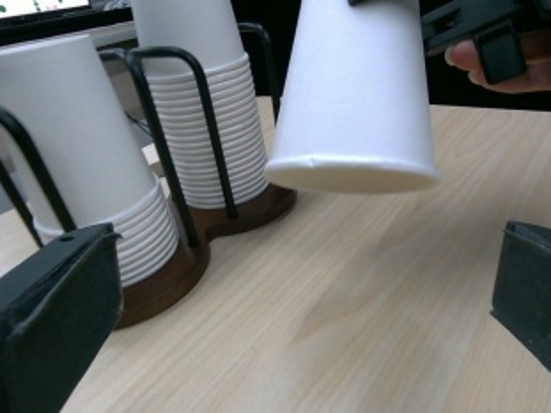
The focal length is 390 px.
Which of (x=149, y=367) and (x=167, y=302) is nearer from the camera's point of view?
(x=149, y=367)

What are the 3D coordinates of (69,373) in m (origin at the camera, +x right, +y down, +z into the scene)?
(-0.037, 0.030, 0.068)

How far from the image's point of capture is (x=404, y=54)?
0.153 metres

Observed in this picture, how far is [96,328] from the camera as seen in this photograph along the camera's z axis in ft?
0.254

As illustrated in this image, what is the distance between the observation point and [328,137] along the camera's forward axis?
0.145 m

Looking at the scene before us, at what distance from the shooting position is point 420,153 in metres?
0.147

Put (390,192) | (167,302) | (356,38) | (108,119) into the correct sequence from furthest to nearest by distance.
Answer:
(167,302) → (108,119) → (390,192) → (356,38)

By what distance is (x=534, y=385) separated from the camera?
15.4 centimetres

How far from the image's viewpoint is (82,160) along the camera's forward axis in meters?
0.193

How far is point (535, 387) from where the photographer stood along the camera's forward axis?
0.154 metres

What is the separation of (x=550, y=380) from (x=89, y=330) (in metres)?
0.175

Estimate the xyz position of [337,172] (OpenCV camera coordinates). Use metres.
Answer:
(0.024, -0.013, 0.150)

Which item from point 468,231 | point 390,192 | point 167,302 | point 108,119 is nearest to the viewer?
point 390,192

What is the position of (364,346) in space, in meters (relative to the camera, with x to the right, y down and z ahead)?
(0.042, 0.067, 0.182)

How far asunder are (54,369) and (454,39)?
216 mm

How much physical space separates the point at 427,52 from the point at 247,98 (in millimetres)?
119

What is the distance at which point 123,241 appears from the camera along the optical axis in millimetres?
213

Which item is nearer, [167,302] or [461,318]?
[461,318]

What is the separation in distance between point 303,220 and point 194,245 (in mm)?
82

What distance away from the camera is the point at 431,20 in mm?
203

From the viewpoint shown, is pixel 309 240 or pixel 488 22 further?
pixel 309 240

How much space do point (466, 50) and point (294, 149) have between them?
0.122 meters

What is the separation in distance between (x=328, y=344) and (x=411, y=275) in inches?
2.65
